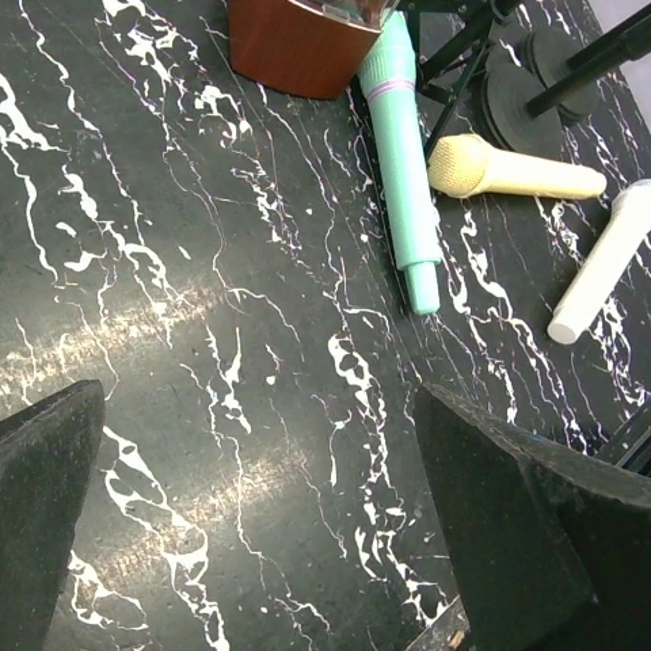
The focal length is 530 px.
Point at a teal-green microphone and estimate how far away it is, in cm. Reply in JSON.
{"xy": [388, 71], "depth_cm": 39.5}
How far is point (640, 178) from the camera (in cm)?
61.1
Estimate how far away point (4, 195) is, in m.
0.286
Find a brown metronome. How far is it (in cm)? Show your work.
Pixel: (304, 48)
Edge pixels: (229, 49), (369, 49)
Size in pixels = 369 - 229 = 140 px
Physical size: about 9.7 cm
Depth = focal length * physical size / size in pixels = 530 * 9.7 / 140 = 36.7 cm
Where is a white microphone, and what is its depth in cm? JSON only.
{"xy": [642, 206], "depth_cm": 52.4}
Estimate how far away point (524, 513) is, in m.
0.089
